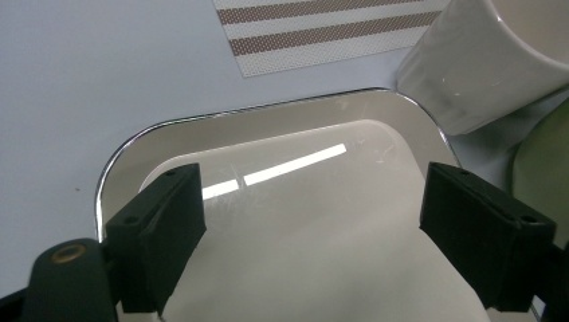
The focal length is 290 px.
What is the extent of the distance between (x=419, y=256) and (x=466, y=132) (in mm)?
78

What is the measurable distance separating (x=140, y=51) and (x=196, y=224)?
10.8 cm

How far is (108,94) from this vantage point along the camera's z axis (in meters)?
0.14

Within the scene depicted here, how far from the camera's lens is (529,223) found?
6.1 centimetres

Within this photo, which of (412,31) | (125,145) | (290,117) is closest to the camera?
(125,145)

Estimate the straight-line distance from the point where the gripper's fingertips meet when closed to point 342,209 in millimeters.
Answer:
38

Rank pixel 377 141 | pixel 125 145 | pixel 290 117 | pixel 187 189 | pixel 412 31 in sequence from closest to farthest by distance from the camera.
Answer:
pixel 187 189, pixel 125 145, pixel 290 117, pixel 377 141, pixel 412 31

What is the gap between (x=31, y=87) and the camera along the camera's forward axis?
132mm

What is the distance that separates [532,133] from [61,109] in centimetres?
23.8

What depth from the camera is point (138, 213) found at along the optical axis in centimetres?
6.6

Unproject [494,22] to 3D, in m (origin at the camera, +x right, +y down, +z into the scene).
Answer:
(0.081, -0.054, 0.112)

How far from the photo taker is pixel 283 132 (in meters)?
0.14

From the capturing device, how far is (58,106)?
0.13m

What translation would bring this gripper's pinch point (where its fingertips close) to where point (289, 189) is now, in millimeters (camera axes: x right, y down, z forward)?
(-8, 6, 26)

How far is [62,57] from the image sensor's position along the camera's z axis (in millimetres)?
141

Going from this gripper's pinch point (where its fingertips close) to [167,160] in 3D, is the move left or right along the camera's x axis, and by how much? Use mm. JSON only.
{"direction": "left", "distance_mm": 61}

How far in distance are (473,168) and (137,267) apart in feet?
0.59

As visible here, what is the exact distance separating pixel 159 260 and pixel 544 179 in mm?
171

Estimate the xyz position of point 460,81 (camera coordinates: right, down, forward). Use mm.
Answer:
(83, -38, 136)

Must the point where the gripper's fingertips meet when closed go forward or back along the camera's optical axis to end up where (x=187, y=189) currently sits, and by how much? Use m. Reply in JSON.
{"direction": "back", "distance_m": 0.030}

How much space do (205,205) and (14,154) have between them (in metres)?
0.08

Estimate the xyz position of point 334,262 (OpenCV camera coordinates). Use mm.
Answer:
(23, 46, 133)

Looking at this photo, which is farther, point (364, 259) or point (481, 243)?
point (364, 259)

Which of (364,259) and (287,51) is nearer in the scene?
(364,259)

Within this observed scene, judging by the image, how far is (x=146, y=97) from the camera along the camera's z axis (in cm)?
14.3

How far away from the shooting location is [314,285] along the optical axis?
127 mm
